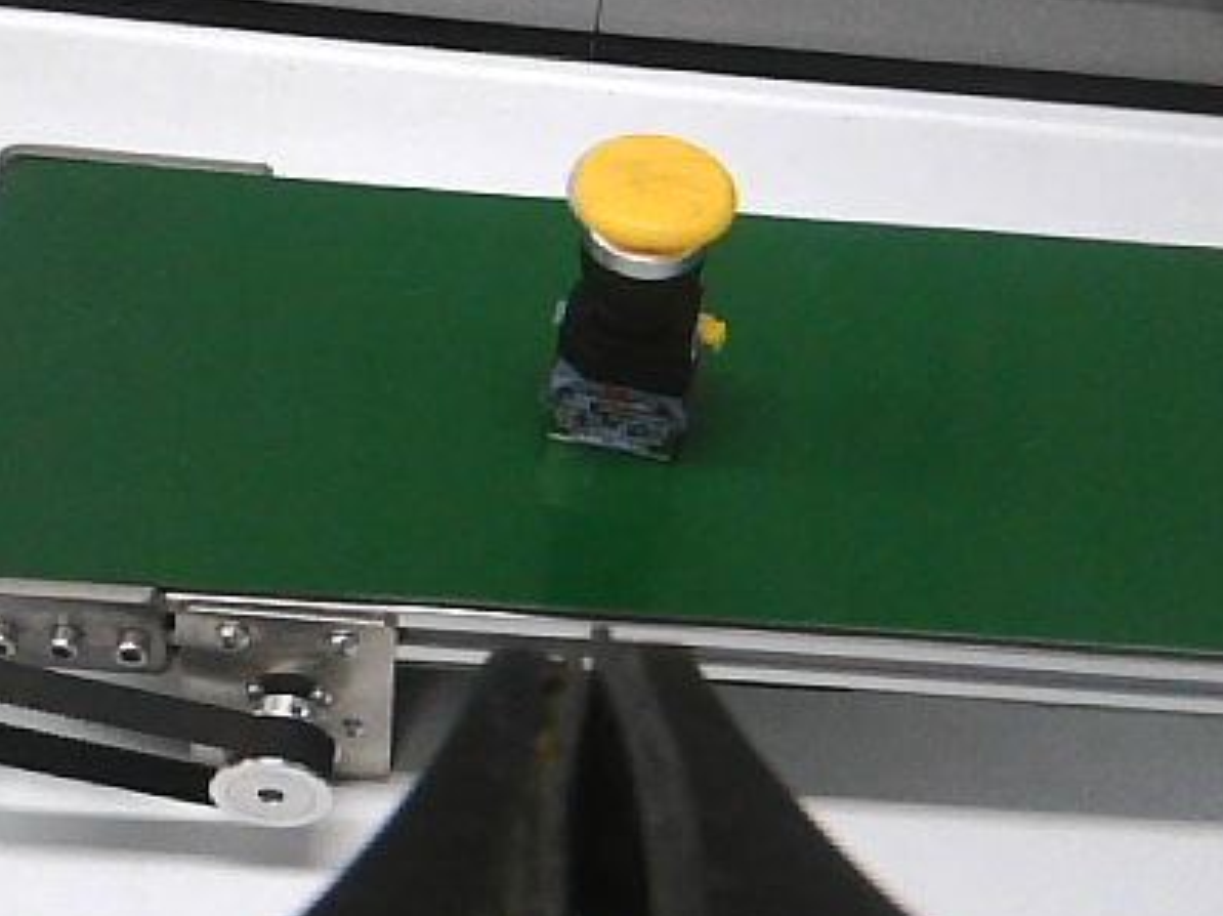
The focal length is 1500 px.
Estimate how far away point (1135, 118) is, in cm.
62.4
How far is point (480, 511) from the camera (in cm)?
35.6
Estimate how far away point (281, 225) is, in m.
0.42
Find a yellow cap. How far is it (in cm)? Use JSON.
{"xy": [649, 192], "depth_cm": 31.9}
